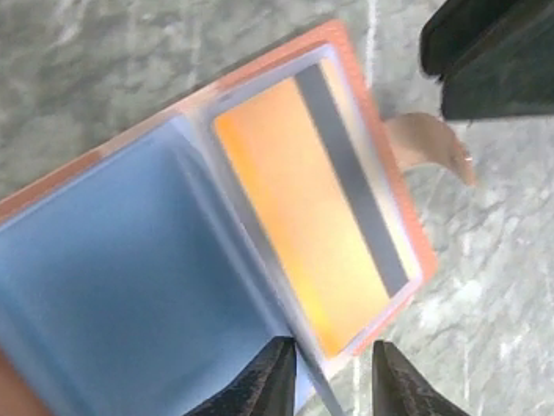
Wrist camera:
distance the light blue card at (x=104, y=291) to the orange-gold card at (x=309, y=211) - 7 centimetres
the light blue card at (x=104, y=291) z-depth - 15 centimetres
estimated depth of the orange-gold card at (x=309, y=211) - 20 centimetres
